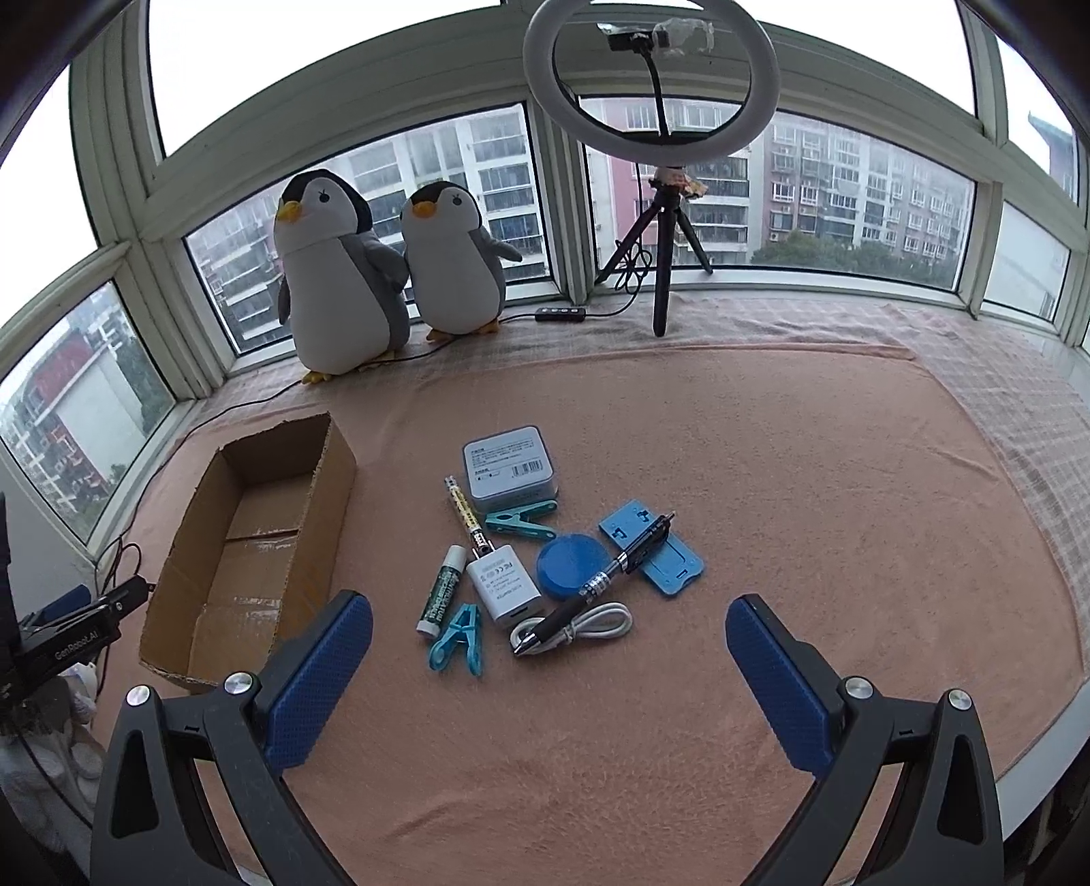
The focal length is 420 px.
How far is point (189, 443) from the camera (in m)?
0.513
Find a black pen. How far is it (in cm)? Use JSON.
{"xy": [652, 536], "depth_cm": 27.8}
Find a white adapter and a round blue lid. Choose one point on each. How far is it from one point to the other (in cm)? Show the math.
White adapter: pixel (501, 579), depth ≈ 26.6 cm
Round blue lid: pixel (569, 561), depth ≈ 27.9 cm
Gap in the image plane ≈ 4.6 cm
Depth gap = 27.9 - 26.6 = 1.3 cm
Straight-line distance = √(gap in the image plane² + depth gap²) = √(4.6² + 1.3²) = 4.8 cm
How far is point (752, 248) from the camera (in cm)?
56.5
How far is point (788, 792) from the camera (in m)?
0.158
